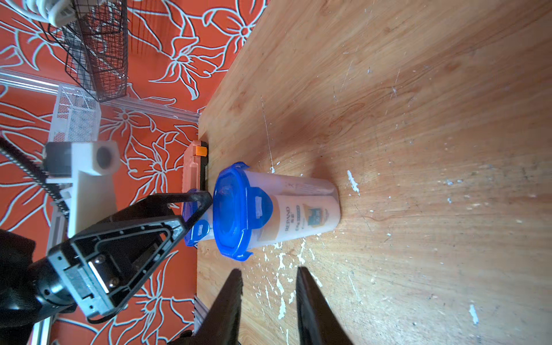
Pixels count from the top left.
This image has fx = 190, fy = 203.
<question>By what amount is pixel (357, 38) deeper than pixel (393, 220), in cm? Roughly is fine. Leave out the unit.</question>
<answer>5</answer>
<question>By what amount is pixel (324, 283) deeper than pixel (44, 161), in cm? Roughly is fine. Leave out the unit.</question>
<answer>8</answer>
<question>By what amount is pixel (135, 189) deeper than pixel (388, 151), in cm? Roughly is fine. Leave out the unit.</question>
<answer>55</answer>
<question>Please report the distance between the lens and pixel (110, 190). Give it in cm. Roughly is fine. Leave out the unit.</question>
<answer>21</answer>
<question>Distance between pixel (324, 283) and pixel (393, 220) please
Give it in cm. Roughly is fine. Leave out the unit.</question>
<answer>13</answer>
